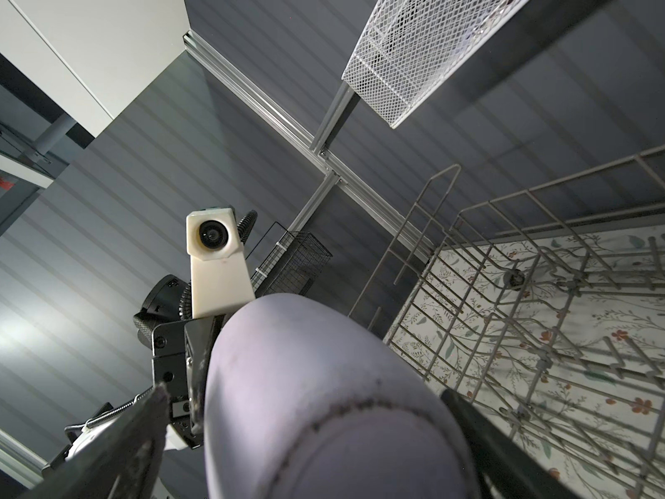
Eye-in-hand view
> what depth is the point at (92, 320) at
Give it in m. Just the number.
0.640
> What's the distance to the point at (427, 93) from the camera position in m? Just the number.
0.341
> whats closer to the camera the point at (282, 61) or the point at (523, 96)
point at (523, 96)
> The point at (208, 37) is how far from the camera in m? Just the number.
0.733
